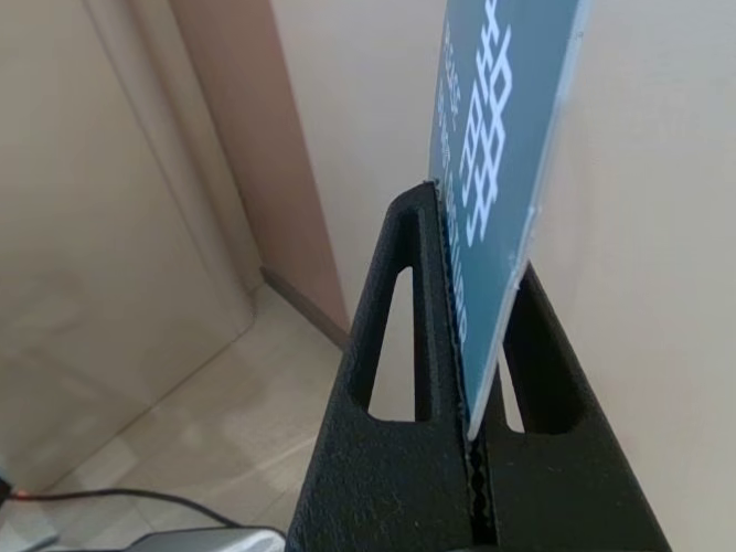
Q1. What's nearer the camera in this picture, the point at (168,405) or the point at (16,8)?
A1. The point at (16,8)

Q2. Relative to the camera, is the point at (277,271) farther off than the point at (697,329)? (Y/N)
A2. Y

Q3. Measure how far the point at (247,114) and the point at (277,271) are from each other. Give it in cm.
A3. 33.3 cm

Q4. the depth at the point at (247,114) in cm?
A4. 86.0 cm

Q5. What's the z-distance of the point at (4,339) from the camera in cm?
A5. 84.9 cm

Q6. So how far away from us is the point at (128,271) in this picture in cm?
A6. 93.8 cm

